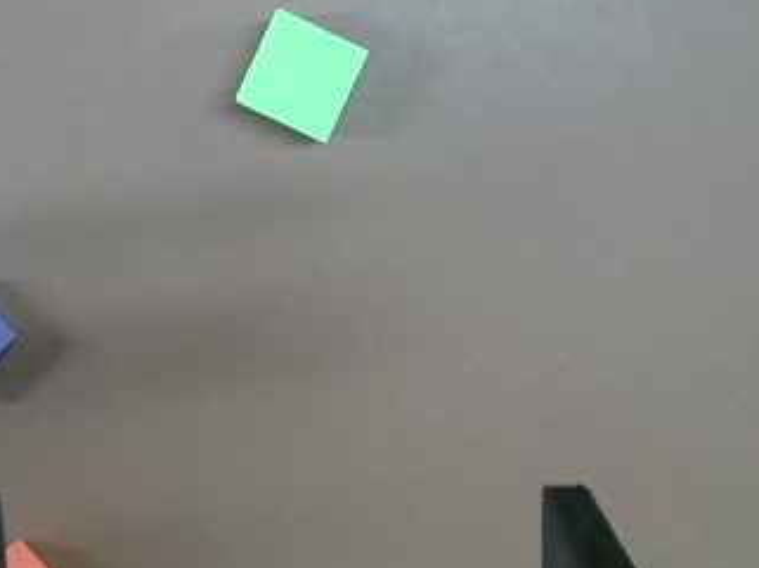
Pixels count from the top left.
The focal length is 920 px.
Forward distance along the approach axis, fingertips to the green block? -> 387 mm.
